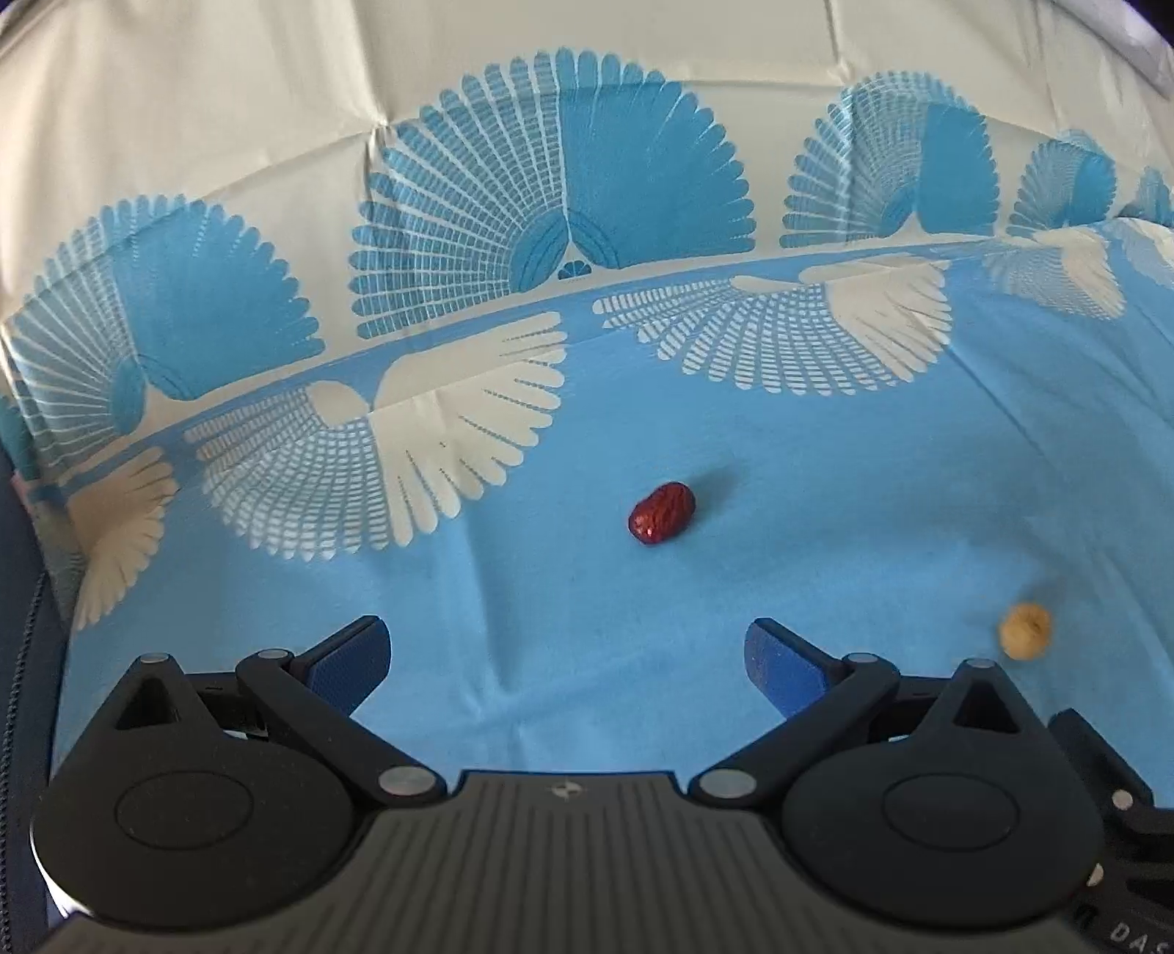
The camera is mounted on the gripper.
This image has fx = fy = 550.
What horizontal direction, left or right, takes the dark date to the small yellow fruit at [1025, 630] in this picture?
Answer:
right
Is the dark date thinner than 1 cm in width? Answer yes or no.
Answer:
no
